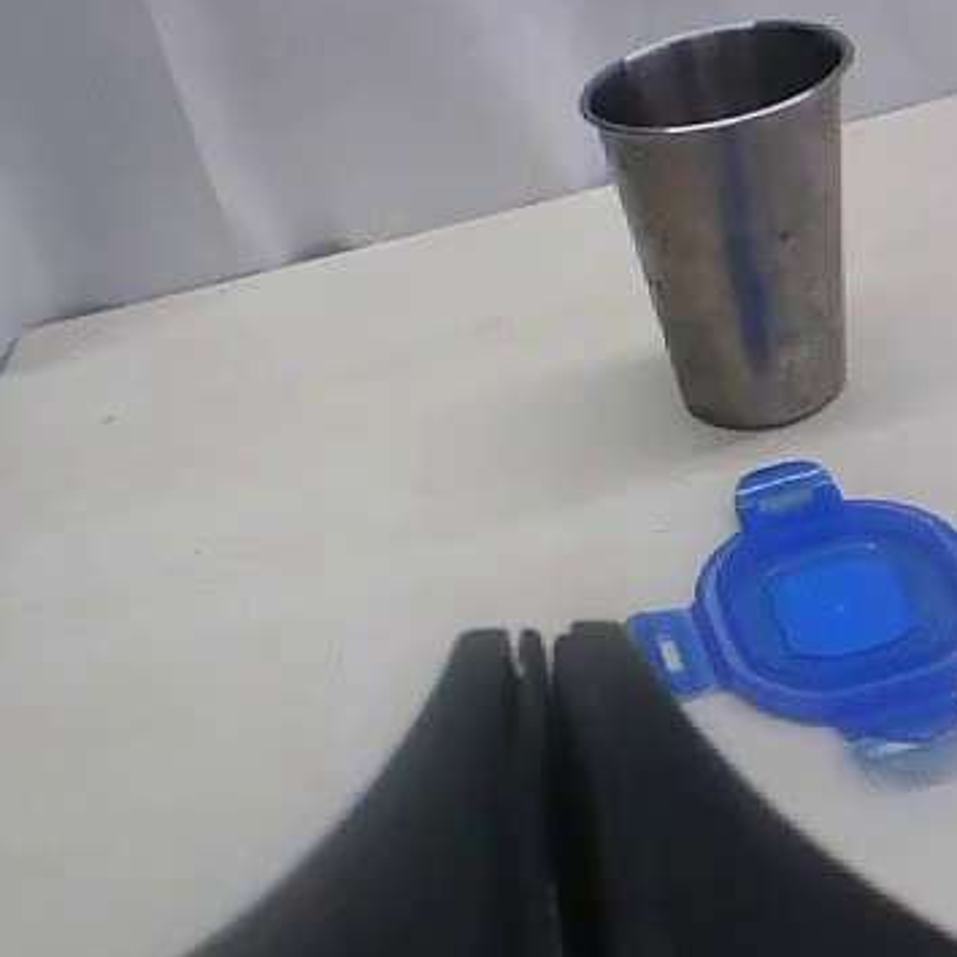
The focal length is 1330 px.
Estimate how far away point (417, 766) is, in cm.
9.0
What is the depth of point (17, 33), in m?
0.63
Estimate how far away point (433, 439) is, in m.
0.52
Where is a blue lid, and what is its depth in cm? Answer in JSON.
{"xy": [844, 612], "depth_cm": 38.0}
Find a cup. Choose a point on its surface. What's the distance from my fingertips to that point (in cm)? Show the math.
Where the fingertips would meet: at (554, 782), depth ≈ 12.0 cm
Cup: at (717, 190), depth ≈ 41.3 cm
Forward = object depth − fingertip depth = 41.3 − 12.0 = 29.3 cm
Right of the fingertips ≈ 5.5 cm
Down from the fingertips ≈ -10.6 cm
Straight-line distance = √(forward² + right² + down²) = √(29.3² + 5.5² + (-10.6)²) = 31.6 cm
